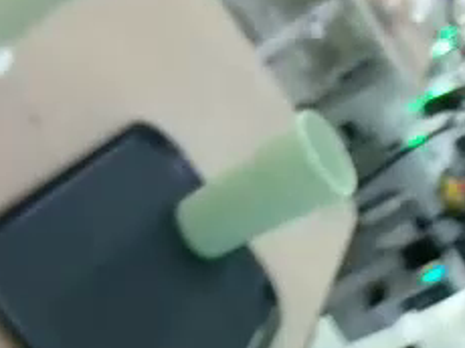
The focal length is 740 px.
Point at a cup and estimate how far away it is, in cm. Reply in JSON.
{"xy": [302, 172], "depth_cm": 64.1}
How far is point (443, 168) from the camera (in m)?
2.491
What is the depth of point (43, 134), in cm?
60.4
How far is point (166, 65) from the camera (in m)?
0.849
